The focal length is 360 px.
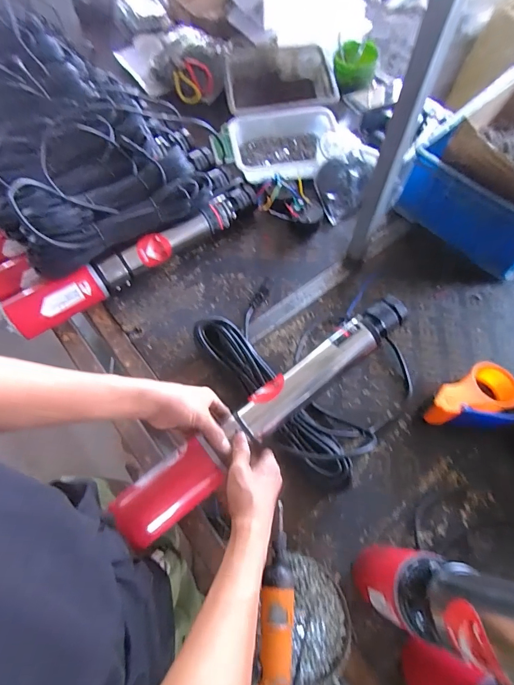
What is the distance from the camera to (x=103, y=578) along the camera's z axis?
0.335 meters

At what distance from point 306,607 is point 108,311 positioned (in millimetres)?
583

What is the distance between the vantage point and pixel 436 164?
0.692 meters

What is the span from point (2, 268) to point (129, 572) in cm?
55.8

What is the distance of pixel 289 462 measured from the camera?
1.803 ft

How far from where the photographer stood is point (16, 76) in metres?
0.823

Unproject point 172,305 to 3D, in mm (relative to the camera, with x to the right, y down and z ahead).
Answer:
(-166, -72, 697)

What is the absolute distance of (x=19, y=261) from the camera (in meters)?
0.629

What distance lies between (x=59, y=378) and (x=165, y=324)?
27.9 centimetres

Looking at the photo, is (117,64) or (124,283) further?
(117,64)

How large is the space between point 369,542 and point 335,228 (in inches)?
24.01

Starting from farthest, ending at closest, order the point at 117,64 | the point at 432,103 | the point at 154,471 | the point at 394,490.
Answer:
the point at 117,64, the point at 432,103, the point at 394,490, the point at 154,471

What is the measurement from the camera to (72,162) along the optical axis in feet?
2.402

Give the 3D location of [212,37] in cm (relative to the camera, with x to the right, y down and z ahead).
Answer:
(-11.8, -79.2, 93.9)

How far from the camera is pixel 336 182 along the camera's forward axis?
0.816 m

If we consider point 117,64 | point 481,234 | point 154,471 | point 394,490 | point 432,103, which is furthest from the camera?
point 117,64

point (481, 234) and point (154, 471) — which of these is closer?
point (154, 471)

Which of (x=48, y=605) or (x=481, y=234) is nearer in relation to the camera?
(x=48, y=605)

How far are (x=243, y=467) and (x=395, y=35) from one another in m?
2.257

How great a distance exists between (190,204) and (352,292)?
361mm

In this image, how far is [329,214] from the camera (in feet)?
2.628

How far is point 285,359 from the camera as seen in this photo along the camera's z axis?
662 mm

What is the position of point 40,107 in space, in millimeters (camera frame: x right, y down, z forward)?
(-470, -510, 778)
